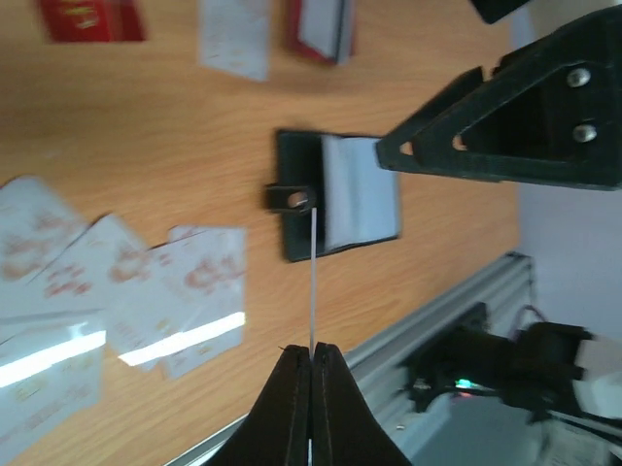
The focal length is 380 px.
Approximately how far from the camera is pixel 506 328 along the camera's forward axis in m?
0.621

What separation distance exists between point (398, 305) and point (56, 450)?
1.046 ft

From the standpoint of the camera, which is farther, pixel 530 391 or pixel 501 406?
pixel 501 406

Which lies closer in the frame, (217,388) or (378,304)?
(217,388)

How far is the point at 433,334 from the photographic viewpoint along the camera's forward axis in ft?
1.512

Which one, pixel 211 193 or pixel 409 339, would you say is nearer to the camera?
pixel 211 193

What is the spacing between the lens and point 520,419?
62.6 centimetres

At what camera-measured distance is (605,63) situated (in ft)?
0.448

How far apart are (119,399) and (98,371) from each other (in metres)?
0.023

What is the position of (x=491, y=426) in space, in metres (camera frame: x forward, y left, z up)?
(0.574, -0.279, -0.300)

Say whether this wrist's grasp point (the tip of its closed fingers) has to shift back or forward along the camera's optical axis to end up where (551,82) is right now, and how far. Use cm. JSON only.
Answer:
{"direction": "forward", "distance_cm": 5.6}

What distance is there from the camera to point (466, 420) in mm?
527

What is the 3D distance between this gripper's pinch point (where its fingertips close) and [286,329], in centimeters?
21.9

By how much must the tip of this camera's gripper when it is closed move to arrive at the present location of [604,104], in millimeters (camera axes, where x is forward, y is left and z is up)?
(47, -111, 81)

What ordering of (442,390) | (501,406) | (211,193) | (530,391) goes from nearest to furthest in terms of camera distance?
1. (211,193)
2. (530,391)
3. (442,390)
4. (501,406)

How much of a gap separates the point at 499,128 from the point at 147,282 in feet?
0.721

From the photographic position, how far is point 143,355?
23.1cm

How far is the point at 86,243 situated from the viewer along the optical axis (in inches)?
8.22

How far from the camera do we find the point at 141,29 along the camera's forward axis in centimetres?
22.6

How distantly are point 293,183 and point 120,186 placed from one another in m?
0.126

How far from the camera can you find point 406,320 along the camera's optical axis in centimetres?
42.8

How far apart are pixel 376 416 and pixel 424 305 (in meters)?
0.138

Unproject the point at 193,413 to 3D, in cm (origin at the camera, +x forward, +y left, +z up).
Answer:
(25.7, 7.7, -12.4)

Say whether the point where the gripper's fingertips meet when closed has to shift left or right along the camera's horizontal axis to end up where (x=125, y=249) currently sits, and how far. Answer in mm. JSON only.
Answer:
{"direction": "left", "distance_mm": 108}

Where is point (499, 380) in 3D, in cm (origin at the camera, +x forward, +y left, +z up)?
(41.3, -20.9, -16.4)

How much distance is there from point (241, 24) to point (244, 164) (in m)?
0.100

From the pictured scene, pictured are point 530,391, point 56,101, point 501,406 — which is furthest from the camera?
point 501,406
